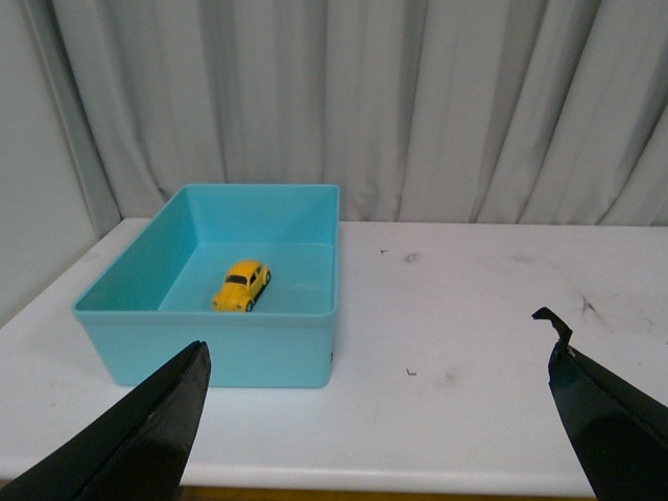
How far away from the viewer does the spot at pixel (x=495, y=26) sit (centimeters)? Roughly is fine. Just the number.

54

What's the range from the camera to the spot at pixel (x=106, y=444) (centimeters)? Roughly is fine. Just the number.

7

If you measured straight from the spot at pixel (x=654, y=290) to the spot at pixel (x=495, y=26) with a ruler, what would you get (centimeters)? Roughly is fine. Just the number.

43

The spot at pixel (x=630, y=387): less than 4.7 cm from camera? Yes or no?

no

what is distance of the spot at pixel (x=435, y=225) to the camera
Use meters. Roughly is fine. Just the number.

0.75

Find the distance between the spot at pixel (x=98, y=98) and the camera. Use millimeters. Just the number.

598

